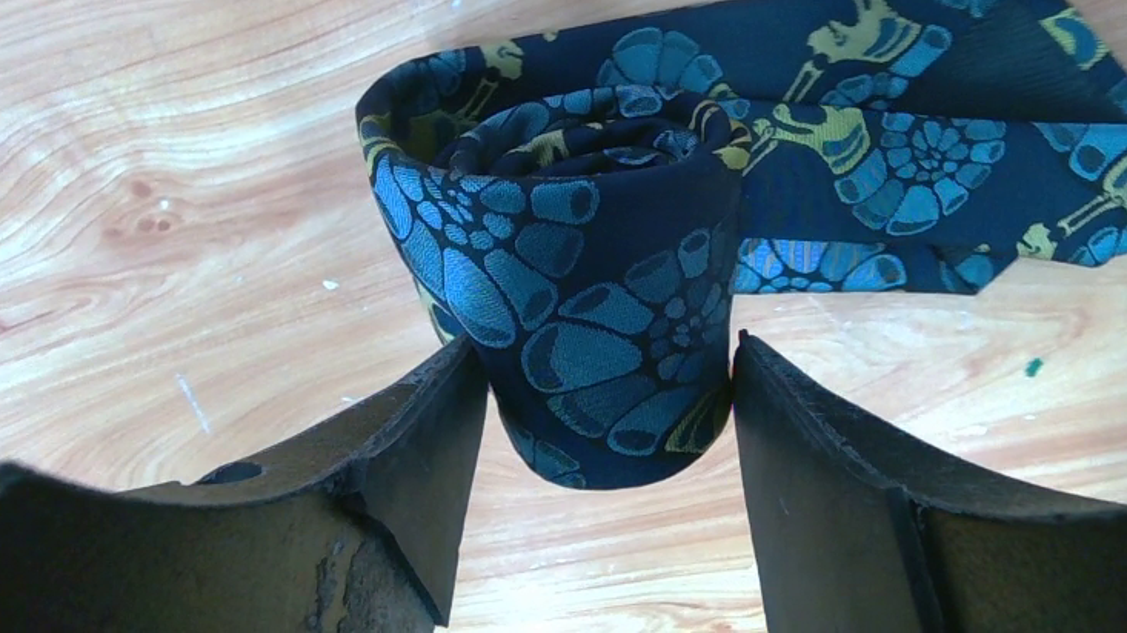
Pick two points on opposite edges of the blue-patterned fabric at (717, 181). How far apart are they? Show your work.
Physical size: about 15.2 cm
Edges: (432, 320), (1072, 9)
Apparent size = sqrt((1072 - 432)^2 + (320 - 9)^2) = 712 px
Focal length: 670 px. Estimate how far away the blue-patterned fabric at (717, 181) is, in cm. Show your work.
Distance = focal length * physical size / apparent size = 670 * 15.2 / 712 = 14.3 cm
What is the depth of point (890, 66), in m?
0.15
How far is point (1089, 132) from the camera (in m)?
0.15
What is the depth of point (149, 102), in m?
0.18
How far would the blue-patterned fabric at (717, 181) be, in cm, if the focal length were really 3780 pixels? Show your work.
Distance = focal length * physical size / apparent size = 3780 * 15.2 / 712 = 80.7 cm
